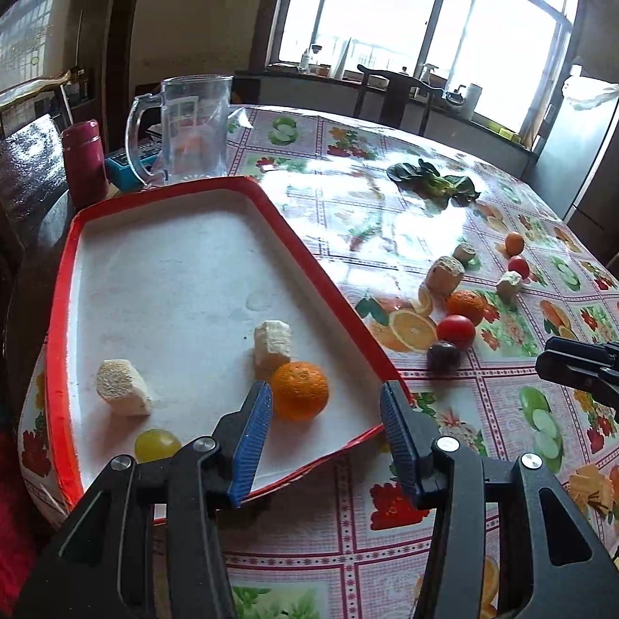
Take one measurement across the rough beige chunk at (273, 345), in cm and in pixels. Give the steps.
Physical size ≈ 2.3 cm
Edge pixels: (254, 345), (290, 345)
Size in pixels = 290 − 254 = 36 px
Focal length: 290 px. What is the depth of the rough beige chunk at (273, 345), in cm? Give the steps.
Depth = focal length × physical size ÷ size in pixels = 290 × 2.3 ÷ 36 = 18.5 cm
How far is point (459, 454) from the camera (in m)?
0.07
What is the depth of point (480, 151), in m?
1.43
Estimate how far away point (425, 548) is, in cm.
12.5
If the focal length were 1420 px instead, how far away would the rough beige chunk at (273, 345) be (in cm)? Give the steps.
Depth = focal length × physical size ÷ size in pixels = 1420 × 2.3 ÷ 36 = 90.7 cm
